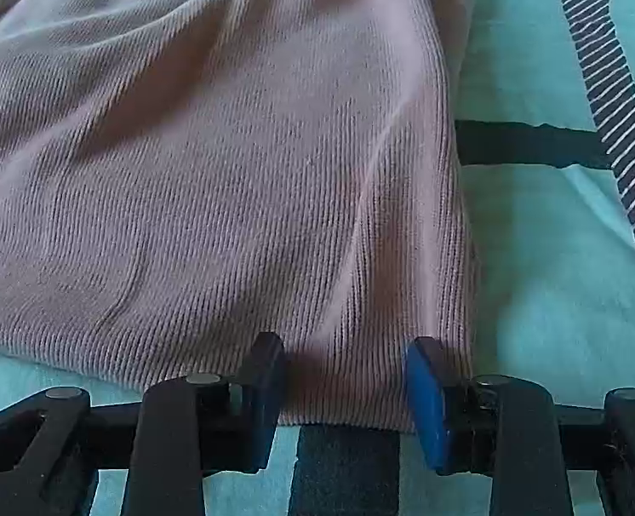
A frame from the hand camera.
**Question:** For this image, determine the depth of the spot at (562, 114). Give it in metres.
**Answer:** 0.226 metres

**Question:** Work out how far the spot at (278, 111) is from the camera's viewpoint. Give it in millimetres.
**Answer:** 214 millimetres

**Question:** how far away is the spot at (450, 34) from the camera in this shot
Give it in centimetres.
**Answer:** 24.6 centimetres

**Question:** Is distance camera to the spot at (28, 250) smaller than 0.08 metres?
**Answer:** no

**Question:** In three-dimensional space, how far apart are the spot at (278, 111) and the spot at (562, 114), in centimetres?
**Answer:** 10.8 centimetres

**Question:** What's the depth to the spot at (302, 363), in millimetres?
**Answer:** 158 millimetres

